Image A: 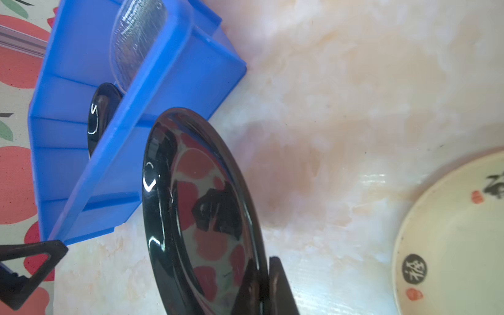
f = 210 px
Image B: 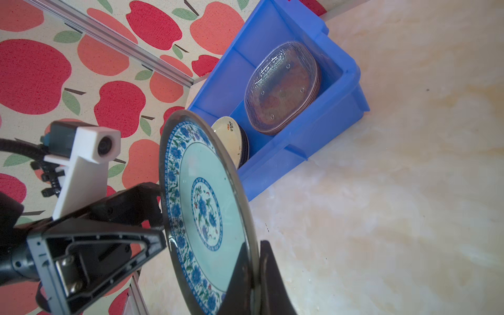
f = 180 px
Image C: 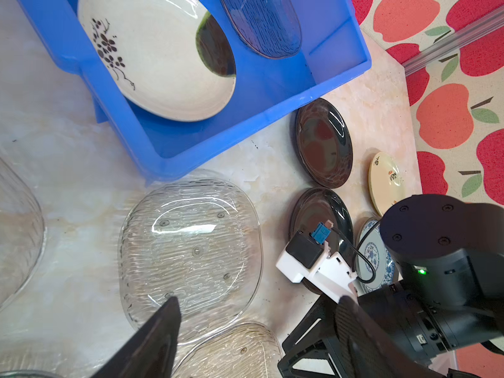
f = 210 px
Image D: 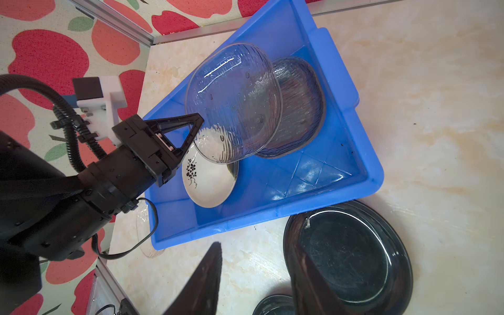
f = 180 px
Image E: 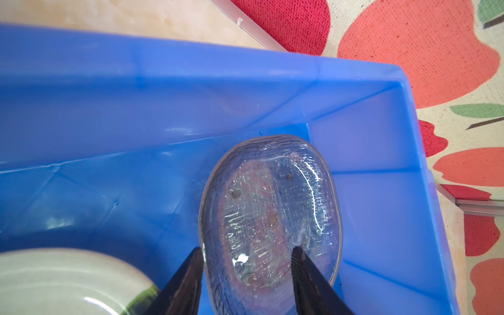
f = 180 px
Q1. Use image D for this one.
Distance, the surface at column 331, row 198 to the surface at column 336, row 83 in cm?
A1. 10.7 cm

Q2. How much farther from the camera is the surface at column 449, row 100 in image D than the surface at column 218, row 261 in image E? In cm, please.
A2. 8.0 cm

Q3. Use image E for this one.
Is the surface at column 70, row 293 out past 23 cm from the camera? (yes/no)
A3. no

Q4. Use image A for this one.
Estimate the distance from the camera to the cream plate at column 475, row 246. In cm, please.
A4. 11.9 cm

